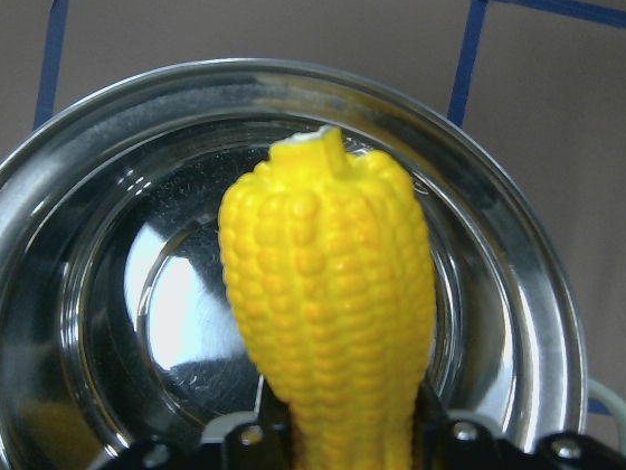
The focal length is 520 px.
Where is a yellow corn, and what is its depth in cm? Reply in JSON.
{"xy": [325, 235], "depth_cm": 12.3}
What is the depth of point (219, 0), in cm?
30.4
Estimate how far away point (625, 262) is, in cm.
32.3
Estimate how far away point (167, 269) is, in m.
0.287
